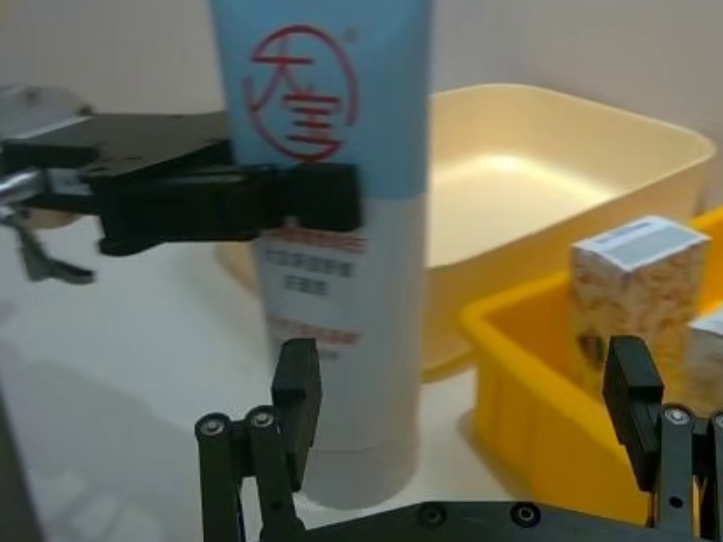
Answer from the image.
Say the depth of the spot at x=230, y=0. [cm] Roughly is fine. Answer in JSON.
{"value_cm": 19}

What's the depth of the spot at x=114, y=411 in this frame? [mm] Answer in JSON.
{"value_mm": 387}

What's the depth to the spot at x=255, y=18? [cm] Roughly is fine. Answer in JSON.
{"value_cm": 19}

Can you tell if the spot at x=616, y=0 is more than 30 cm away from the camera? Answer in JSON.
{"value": true}

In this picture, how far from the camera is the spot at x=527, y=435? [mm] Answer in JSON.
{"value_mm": 311}

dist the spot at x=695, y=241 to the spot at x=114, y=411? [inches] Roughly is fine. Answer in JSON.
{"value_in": 12}

